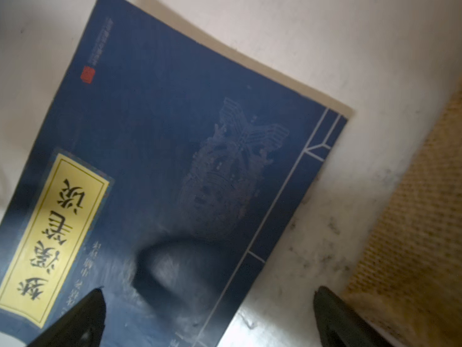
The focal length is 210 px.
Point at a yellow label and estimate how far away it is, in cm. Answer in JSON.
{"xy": [69, 202], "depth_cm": 11.4}
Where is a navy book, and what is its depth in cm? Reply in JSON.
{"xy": [180, 150], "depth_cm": 10.5}
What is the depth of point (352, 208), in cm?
9.7
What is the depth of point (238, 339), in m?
0.109
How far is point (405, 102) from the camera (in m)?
0.091
